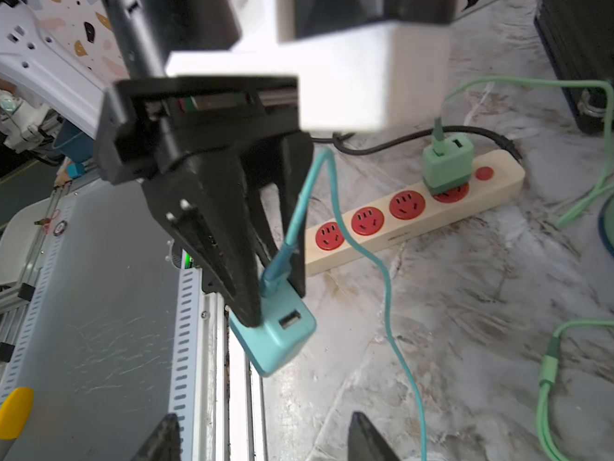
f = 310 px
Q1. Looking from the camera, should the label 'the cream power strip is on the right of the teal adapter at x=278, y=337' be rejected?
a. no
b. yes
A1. a

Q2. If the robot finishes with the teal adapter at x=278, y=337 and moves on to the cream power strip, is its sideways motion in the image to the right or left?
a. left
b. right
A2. b

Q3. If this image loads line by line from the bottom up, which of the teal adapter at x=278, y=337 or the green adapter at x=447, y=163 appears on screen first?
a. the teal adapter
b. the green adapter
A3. a

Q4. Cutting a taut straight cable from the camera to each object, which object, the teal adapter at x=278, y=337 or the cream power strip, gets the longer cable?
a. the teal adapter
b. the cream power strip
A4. b

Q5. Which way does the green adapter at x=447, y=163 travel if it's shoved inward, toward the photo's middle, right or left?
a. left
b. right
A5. a

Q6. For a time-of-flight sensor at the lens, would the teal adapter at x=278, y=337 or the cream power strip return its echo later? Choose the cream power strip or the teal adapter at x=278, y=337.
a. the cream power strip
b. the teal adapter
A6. a

